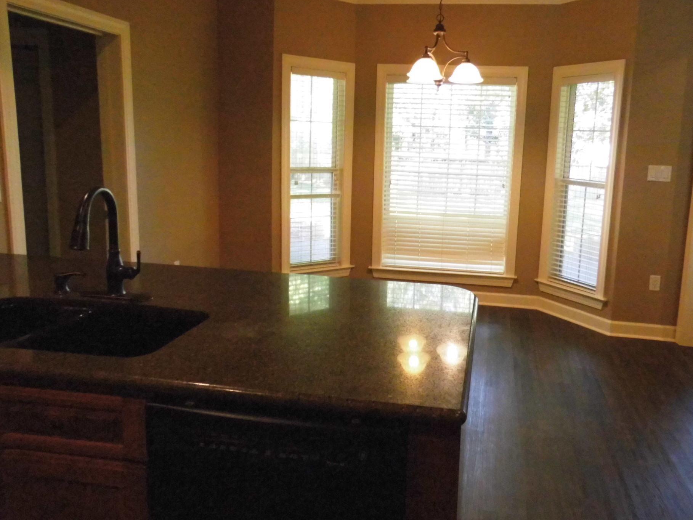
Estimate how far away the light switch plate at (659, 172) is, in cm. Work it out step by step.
Edges: (647, 173), (671, 173)
Real size ≈ 18.4 cm
Size in the image = 671 − 647 = 24 px
Focal length ≈ 560 px
Distance from the camera = focal length × real size ÷ size in the image = 560 × 18.4 ÷ 24 = 429.3 cm
